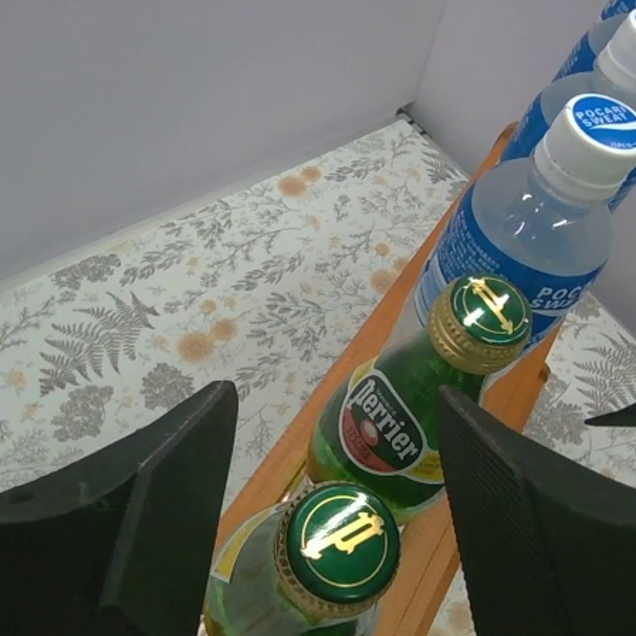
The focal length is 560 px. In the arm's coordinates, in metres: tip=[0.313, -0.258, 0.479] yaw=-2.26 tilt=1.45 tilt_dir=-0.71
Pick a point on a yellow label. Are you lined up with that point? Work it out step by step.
Yellow label: at (340, 541)
Where the gripper would land if it went straight down: (245, 600)
Gap right in the image ~ 0.000 m
Gap up in the image ~ -0.040 m, ignoring height (the point only appears above the landing spot because of the viewpoint)
Image right, in the arm's axes = (cos(yaw), sin(yaw)) = (cos(-2.26), sin(-2.26)) = (-0.636, -0.772)
Image up, in the arm's axes = (-sin(yaw), cos(yaw)) = (0.772, -0.636)
Move = gap right * image right + gap up * image up = 0.000 * (-0.636, -0.772) + (-0.040) * (0.772, -0.636) = (-0.031, 0.025) m
Goal = tip + move = (0.313, -0.258) + (-0.031, 0.025) = (0.282, -0.233) m
Length of the move = sqrt((-0.031)**2 + 0.025**2) = 0.040 m
Lined up (within 0.02 m)? 0.040 >= 0.02, so no
